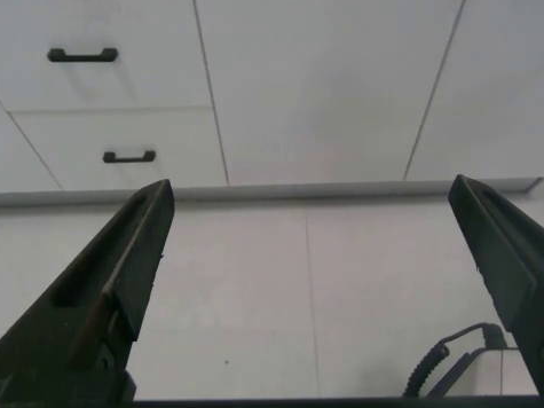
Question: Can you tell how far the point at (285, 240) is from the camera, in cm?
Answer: 89.8 cm

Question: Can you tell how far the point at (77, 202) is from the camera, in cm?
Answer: 96.1 cm

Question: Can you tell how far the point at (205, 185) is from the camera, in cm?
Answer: 85.2 cm

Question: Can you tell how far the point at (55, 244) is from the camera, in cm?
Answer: 89.2 cm

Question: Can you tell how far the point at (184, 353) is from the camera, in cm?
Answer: 73.2 cm

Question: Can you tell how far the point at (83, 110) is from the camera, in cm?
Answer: 69.4 cm

